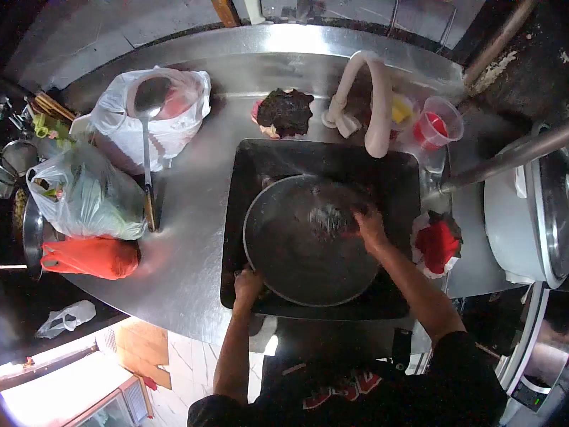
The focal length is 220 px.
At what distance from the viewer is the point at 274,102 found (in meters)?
0.489

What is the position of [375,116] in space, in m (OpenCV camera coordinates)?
(0.103, -0.110, 0.214)

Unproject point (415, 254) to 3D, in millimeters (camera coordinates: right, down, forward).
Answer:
(303, 94, 435)

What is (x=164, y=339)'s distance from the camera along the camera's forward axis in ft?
3.928

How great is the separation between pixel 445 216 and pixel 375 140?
0.373m

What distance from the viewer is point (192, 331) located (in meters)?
0.449

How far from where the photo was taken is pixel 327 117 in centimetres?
46.5

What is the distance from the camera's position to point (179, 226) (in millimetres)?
497

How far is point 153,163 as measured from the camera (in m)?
0.473

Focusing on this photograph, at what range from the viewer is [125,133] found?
0.377 m

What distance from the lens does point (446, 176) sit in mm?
446

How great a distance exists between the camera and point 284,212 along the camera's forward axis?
75.6 centimetres

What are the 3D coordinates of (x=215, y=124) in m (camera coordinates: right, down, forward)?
(-0.176, -0.227, 0.507)

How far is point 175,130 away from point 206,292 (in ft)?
1.219

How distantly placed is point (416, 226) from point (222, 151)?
49.9 centimetres
